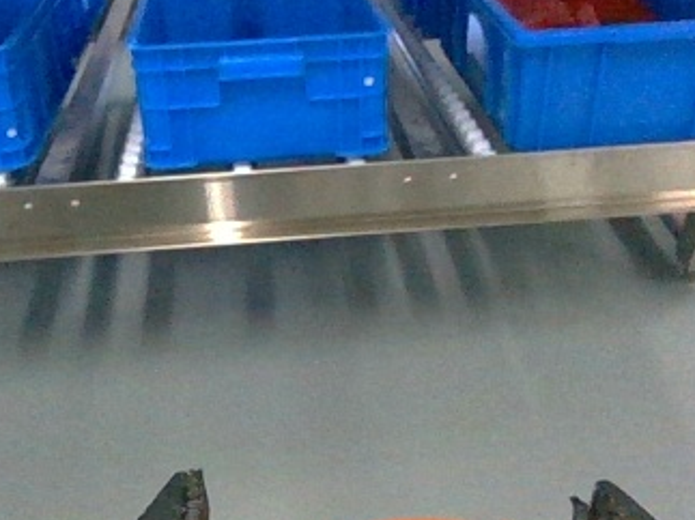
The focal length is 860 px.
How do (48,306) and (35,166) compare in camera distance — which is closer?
(35,166)

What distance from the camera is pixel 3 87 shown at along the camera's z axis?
1056 millimetres

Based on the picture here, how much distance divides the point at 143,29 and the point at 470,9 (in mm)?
493

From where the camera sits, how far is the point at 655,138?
46.18 inches

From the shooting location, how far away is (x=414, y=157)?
1.134 metres

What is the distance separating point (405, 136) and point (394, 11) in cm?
62.6

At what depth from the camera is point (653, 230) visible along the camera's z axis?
159.4 centimetres

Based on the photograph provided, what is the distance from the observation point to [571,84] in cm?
110.5

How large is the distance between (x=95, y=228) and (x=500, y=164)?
0.519m

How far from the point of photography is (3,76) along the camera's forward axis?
1.047 metres

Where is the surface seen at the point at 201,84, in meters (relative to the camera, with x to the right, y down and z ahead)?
(-0.182, -0.218, 1.059)

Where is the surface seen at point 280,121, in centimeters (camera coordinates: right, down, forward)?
(-8.7, -17.8, 110.3)

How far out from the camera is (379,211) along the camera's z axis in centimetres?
112.0

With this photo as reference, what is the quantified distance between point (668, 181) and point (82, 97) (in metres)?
0.845

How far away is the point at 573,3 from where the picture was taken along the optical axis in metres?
1.403

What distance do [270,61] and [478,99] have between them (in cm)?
39.1

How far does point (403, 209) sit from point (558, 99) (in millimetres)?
240

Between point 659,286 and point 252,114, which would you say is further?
point 659,286

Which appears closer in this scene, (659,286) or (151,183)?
(151,183)

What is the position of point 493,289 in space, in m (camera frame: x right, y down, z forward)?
(0.243, 0.049, 1.467)

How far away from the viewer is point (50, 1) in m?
1.292
